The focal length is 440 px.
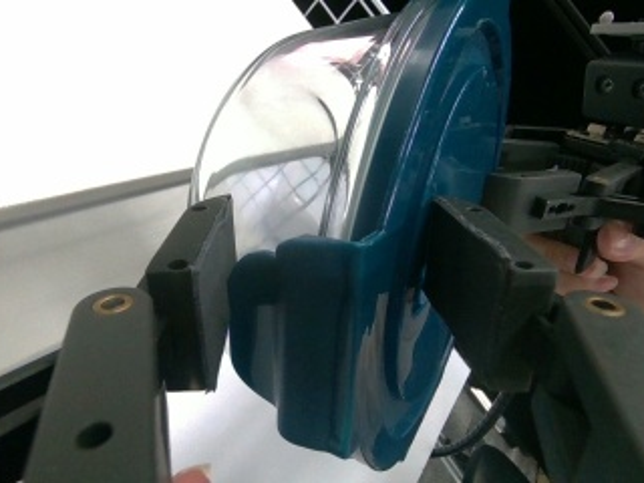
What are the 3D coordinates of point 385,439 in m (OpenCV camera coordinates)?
(0.020, 0.062, 0.137)

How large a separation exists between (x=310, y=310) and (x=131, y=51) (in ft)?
1.678

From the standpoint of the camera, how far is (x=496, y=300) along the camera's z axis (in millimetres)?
84

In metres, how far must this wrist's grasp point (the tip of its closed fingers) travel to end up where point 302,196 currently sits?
0.013

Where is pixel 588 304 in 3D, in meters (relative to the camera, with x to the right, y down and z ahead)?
(0.045, 0.011, 0.075)

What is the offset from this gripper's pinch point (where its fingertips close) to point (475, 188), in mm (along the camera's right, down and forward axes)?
(61, -17, 70)

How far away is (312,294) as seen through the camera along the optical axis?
94 mm

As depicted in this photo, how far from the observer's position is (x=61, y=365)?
0.059m

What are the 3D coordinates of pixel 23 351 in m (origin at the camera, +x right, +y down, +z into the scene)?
(-0.189, 0.069, 0.266)

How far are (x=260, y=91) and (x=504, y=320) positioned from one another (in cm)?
11.5

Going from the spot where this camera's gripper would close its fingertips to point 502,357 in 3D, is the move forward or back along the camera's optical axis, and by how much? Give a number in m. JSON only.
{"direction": "back", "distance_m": 0.023}

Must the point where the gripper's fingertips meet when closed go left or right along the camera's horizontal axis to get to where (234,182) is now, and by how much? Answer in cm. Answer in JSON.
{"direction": "left", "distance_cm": 2.9}

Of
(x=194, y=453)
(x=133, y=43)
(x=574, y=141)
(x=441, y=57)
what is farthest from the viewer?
(x=133, y=43)

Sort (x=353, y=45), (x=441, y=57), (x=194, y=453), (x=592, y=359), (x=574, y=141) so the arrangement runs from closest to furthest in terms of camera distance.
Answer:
(x=592, y=359) → (x=441, y=57) → (x=353, y=45) → (x=574, y=141) → (x=194, y=453)

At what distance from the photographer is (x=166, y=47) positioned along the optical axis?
0.543 meters

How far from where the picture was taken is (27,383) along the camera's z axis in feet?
0.225

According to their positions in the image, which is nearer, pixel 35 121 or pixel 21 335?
pixel 21 335

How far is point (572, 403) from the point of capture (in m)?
0.070

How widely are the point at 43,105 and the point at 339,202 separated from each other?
38.4cm

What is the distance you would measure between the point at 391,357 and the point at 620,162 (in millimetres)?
167

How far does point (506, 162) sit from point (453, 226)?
153mm

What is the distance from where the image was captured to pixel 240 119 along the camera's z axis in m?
0.156

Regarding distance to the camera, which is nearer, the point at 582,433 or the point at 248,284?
the point at 582,433

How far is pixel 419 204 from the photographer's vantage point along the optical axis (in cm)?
10.8

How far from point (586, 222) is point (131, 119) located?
1.339 feet

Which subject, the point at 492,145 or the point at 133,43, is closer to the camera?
the point at 492,145

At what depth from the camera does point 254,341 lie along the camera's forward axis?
11.2 centimetres
